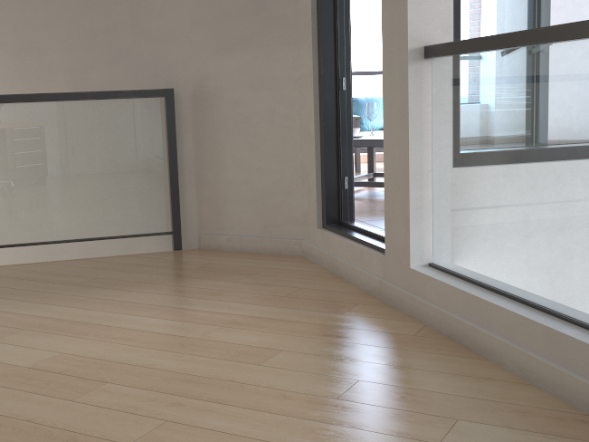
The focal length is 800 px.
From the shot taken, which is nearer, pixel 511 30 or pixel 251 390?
pixel 251 390

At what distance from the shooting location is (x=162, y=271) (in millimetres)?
4388

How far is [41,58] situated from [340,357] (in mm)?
3557

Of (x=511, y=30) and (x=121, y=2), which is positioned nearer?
(x=511, y=30)

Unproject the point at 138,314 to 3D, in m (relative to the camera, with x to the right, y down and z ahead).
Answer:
(-0.68, 0.41, 3.50)

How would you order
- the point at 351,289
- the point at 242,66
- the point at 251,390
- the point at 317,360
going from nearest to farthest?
the point at 251,390 → the point at 317,360 → the point at 351,289 → the point at 242,66

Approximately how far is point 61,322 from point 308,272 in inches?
54.9

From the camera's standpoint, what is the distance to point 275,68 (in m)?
4.61

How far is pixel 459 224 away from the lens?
3.14m

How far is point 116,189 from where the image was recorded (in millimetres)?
4848

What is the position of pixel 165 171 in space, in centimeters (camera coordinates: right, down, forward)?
(-83, -31, 508)

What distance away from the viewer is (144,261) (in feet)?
15.4

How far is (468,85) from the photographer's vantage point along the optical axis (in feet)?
9.84

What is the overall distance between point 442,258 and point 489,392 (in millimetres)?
874

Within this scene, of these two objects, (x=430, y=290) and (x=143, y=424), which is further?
(x=430, y=290)

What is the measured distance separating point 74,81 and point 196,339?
282cm

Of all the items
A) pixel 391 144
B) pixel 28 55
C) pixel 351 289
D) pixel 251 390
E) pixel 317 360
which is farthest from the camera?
pixel 28 55

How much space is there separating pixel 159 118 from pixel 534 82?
109 inches

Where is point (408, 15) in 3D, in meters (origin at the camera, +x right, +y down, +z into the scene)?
(0.45, -0.81, 3.22)

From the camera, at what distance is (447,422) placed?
2278 millimetres

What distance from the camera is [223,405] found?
243 centimetres

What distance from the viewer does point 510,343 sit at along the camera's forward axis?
267cm

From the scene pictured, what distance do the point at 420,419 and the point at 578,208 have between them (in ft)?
2.59
